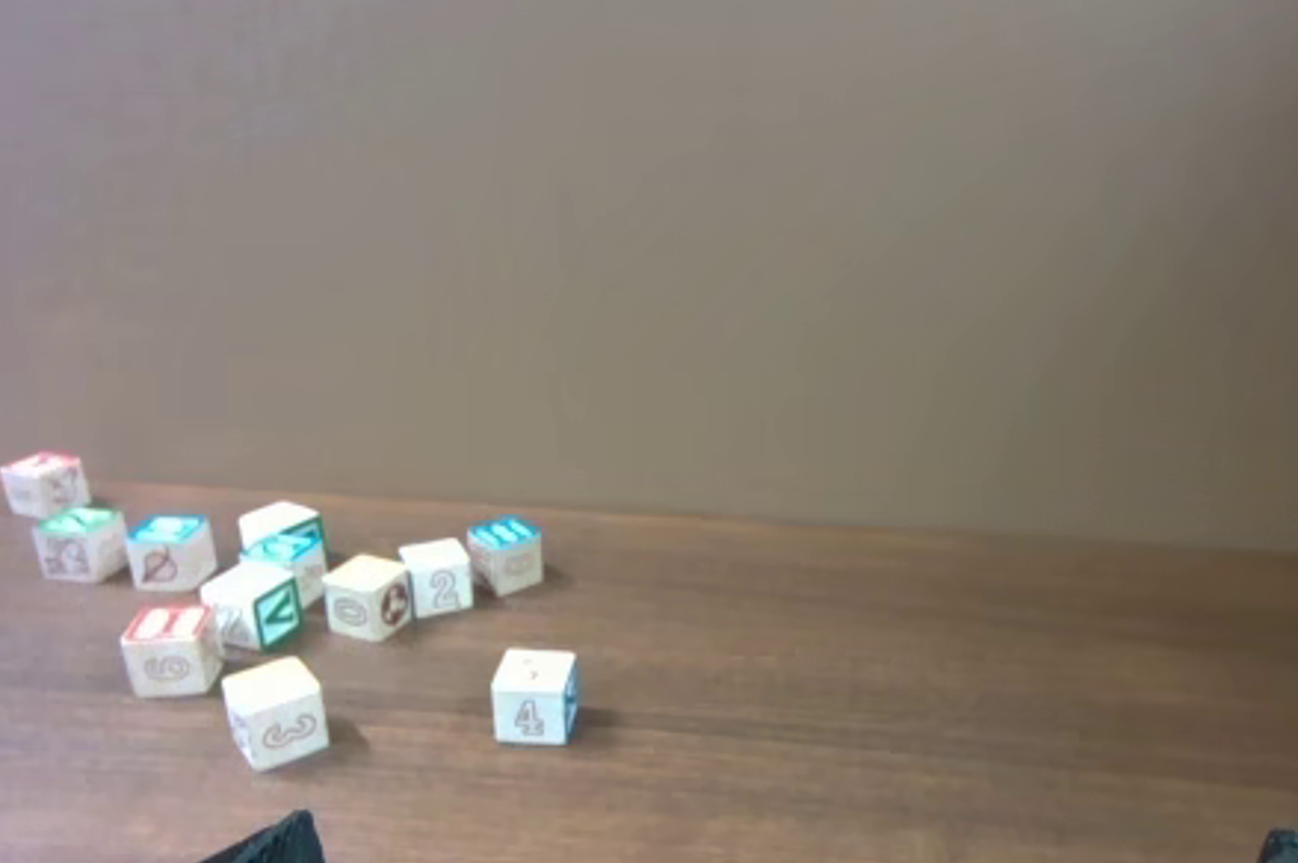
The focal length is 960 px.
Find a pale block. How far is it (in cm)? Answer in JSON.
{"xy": [273, 693], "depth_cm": 38.3}
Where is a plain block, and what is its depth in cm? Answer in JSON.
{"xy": [436, 560], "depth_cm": 49.6}
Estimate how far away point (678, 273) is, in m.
0.578
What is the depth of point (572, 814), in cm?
37.3
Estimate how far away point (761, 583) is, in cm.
55.9
